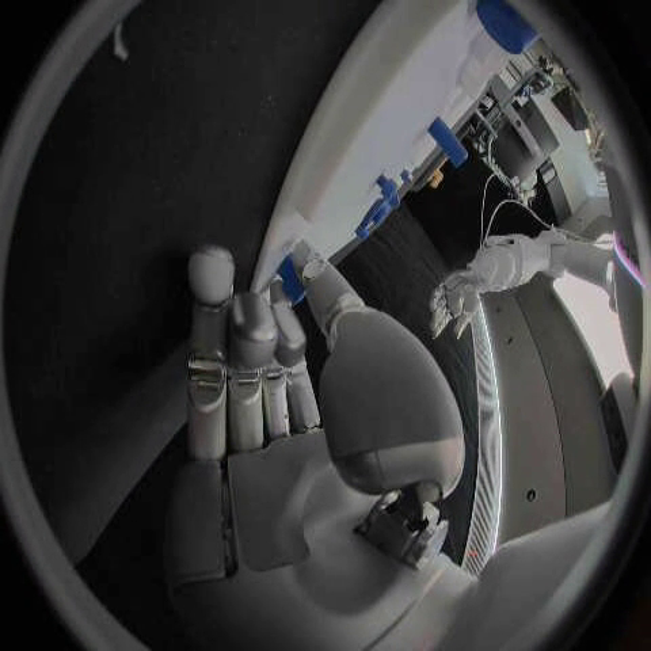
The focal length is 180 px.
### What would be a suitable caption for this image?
Wrist-camera view of a humanoid robot's hands

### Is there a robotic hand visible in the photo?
Yes, a robotic hand is visible.

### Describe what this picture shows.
A fisheye wrist-camera view shows a grey robotic hand in the foreground beside a pale surface with blue objects, with another robotic hand and some equipment in the background.

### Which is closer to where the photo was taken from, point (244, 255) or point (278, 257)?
point (244, 255)

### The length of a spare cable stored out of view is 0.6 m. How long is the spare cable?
0.6 m

